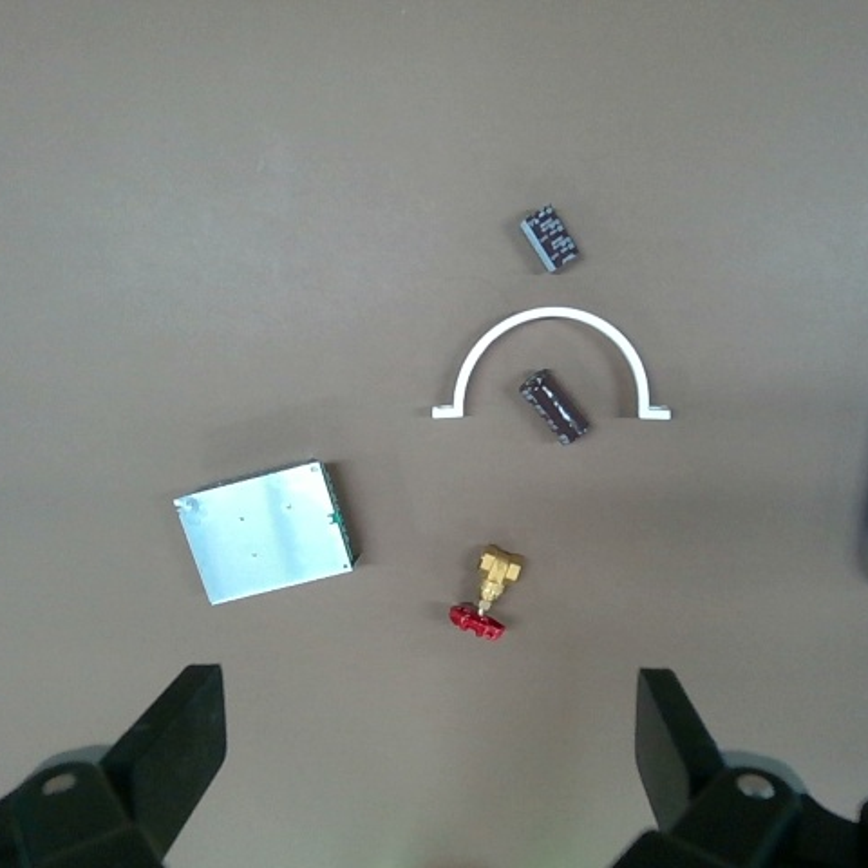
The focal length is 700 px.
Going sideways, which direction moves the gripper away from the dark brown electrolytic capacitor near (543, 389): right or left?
Left.

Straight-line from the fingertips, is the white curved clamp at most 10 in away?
No.

